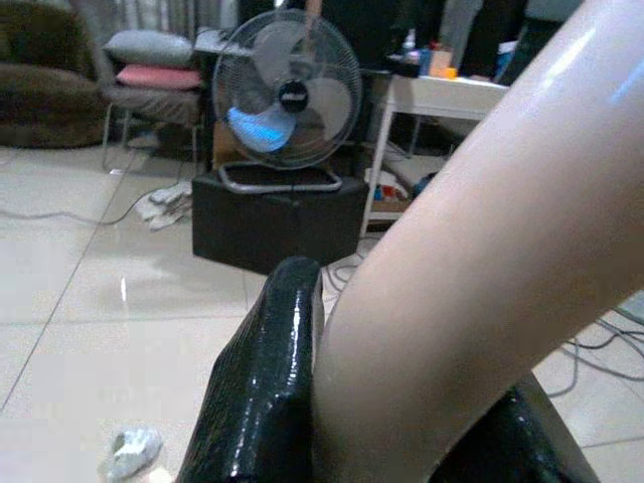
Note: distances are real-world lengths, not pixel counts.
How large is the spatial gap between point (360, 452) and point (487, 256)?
1.41 inches

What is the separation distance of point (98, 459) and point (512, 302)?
0.91 metres

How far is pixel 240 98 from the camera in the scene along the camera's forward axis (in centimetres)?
109.4

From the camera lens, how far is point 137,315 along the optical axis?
1.05 meters

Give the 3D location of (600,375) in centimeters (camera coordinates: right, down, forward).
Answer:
(74.3, 37.0, 108.1)

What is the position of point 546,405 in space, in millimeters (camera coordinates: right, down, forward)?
(41, 31, 74)

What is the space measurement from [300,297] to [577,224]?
1.79 inches

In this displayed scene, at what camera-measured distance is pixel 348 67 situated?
1113 mm

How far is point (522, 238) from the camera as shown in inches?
2.48

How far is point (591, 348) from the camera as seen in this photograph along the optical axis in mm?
1172

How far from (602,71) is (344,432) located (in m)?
0.07

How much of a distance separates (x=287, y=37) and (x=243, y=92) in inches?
7.16

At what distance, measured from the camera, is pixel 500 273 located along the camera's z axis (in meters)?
0.06

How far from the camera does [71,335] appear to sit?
97.5 cm

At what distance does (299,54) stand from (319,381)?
1136 millimetres

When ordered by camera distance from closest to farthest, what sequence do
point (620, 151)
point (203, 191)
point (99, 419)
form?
1. point (620, 151)
2. point (99, 419)
3. point (203, 191)

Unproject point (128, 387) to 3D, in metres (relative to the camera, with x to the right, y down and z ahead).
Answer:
(-0.419, 0.326, 0.876)

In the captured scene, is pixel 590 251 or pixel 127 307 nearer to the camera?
pixel 590 251

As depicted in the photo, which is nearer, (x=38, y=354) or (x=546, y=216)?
(x=546, y=216)

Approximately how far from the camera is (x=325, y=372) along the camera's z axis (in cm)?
6.1

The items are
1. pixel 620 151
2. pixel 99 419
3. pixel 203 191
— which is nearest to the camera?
pixel 620 151

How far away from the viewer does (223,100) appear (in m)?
1.09

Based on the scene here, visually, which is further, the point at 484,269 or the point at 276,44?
the point at 276,44
